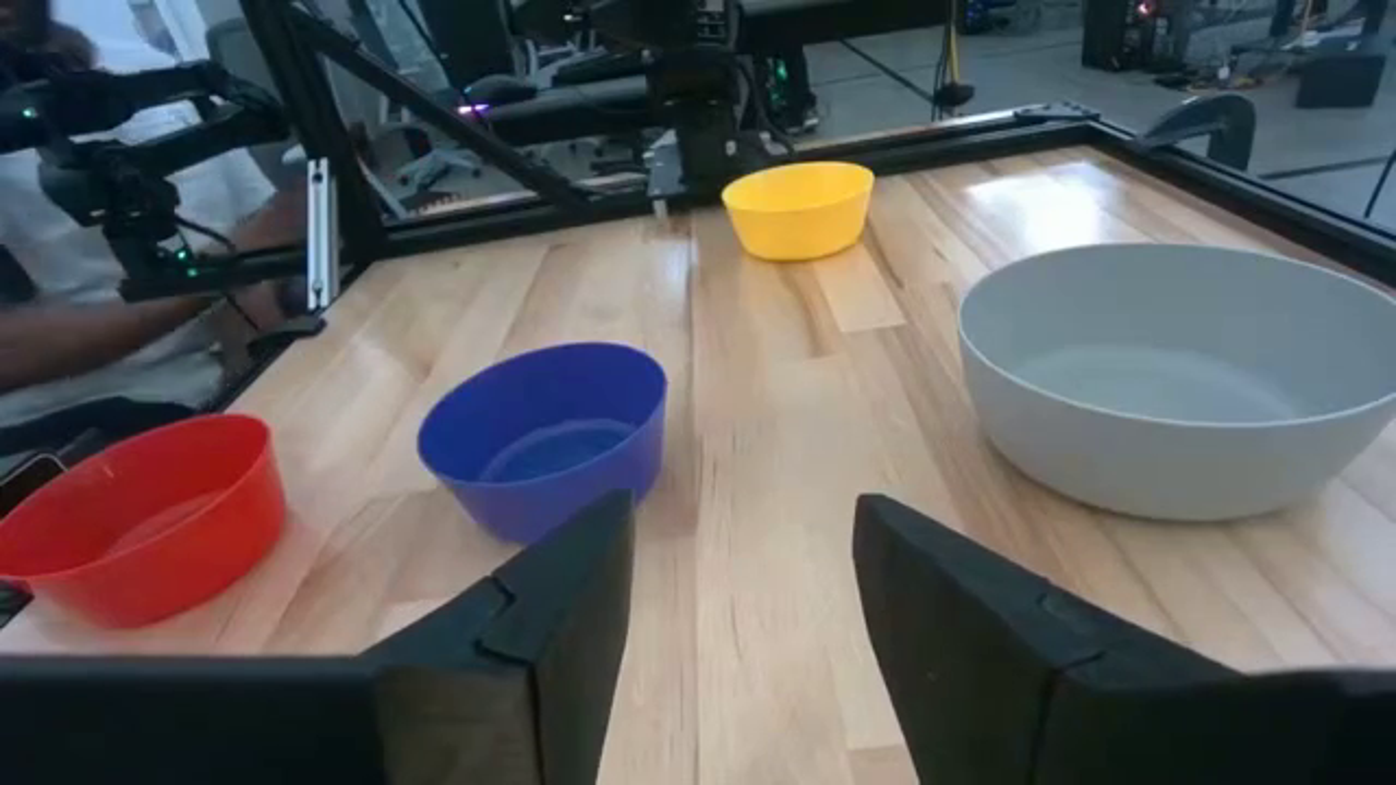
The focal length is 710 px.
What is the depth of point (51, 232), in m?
0.747
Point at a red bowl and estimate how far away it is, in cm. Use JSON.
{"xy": [166, 487], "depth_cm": 38.8}
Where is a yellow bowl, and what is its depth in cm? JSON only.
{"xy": [792, 219], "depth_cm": 53.0}
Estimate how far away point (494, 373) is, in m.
0.379
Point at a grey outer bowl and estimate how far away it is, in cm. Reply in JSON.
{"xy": [1181, 367], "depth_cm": 34.9}
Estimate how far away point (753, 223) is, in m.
0.550
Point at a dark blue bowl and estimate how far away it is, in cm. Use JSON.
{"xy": [539, 437], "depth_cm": 39.4}
